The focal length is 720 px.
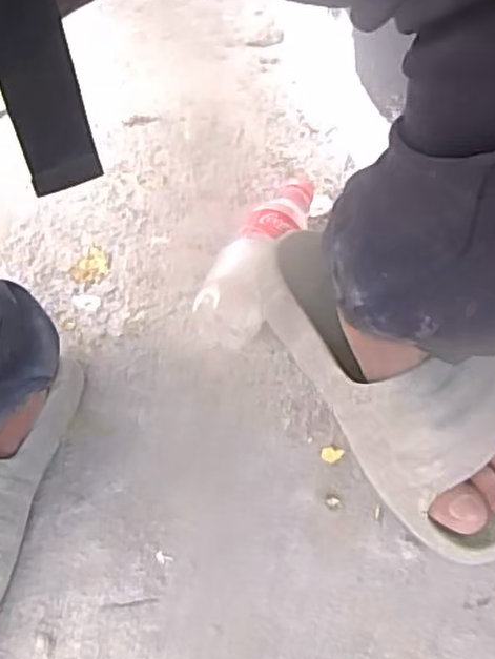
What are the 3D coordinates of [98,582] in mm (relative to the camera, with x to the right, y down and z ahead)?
(-92, 155, 439)

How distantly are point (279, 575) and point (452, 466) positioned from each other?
12.2 centimetres

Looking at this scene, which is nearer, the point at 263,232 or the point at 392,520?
the point at 392,520

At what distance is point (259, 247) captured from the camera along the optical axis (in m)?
0.574

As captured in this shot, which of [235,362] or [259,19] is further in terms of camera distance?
[259,19]

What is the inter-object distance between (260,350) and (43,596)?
238mm

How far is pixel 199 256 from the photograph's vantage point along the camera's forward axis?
2.143 feet

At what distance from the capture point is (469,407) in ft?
1.397

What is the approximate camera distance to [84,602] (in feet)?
1.411

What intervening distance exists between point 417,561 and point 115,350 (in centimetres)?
27.9

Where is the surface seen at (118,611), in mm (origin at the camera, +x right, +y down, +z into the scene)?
(-77, 168, 426)

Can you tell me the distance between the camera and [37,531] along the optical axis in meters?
0.464

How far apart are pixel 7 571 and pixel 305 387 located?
0.240 meters

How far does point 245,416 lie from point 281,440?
0.034m

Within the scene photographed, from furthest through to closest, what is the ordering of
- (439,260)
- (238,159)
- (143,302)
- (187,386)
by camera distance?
(238,159) → (143,302) → (187,386) → (439,260)

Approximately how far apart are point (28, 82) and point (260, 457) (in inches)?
11.91

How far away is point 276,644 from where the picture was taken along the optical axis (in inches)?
16.04

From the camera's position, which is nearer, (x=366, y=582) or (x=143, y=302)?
(x=366, y=582)

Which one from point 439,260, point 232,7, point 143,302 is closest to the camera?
point 439,260

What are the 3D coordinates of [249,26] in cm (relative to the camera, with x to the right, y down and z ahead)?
(0.2, -43.7, 104.1)

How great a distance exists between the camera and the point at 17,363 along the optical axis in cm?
44.3

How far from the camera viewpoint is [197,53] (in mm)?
970

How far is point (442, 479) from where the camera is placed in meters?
0.421
